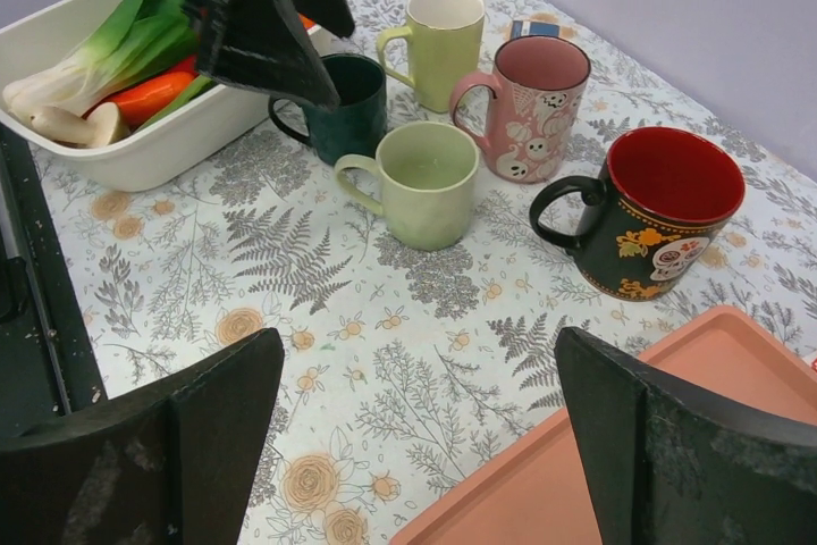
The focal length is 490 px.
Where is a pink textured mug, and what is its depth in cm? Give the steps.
Position in the image: (528, 61)
Edge pixels: (492, 171), (536, 36)
Apparent span = √((536 − 492)² + (171 − 36)²) = 142 px
True span ≈ 13.3 cm
Depth = focal length × true span / apparent span = 490 × 13.3 / 142 = 45.9 cm
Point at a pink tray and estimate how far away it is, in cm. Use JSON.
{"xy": [521, 500], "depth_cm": 33.8}
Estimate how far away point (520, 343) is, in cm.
41.8
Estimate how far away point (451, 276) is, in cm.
45.5
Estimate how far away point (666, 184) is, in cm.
42.7
